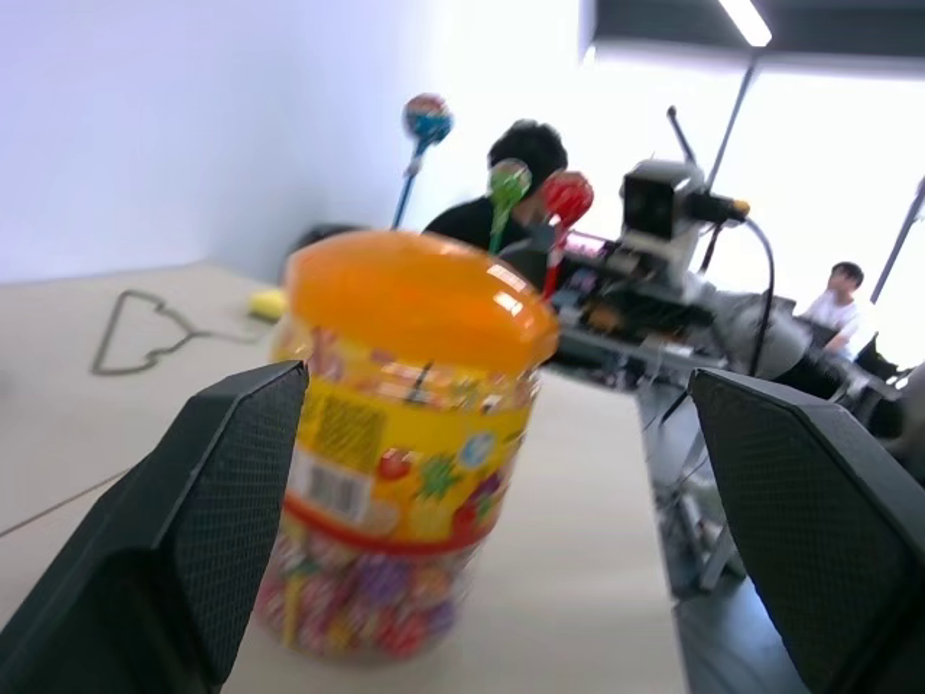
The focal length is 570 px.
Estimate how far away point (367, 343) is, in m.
0.247
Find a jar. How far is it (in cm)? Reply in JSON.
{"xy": [405, 477], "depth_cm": 25.3}
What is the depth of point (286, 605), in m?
0.288
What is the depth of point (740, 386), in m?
0.088
